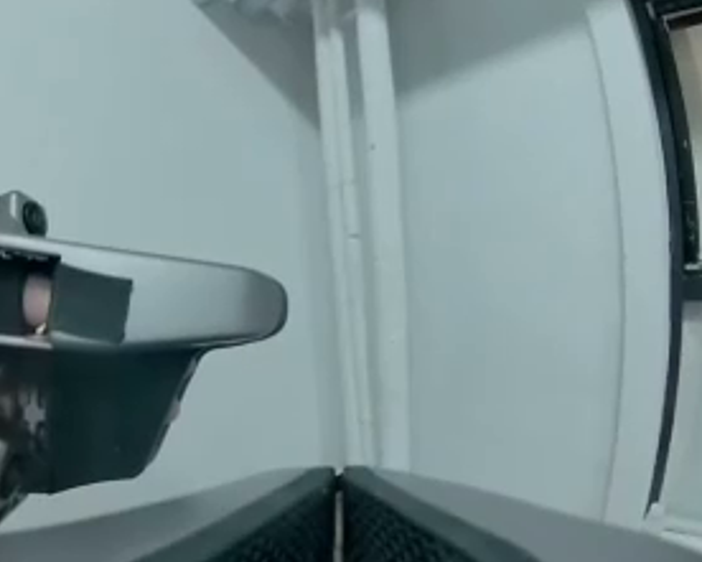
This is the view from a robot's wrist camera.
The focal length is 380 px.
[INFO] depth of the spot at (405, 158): 119.5cm
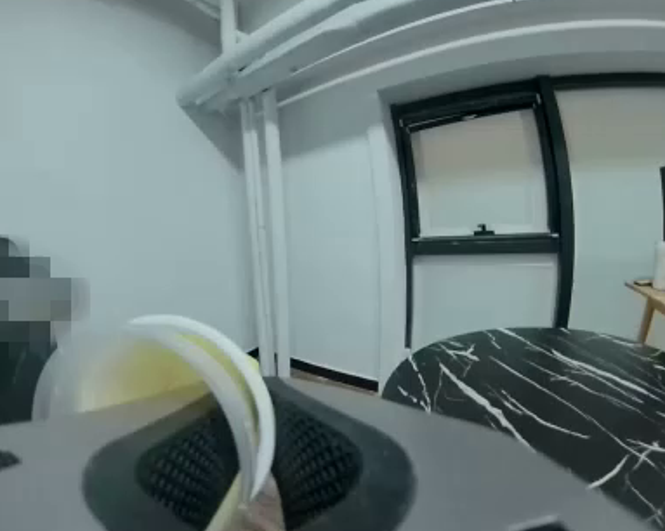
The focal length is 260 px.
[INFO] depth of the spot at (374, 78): 133.1cm
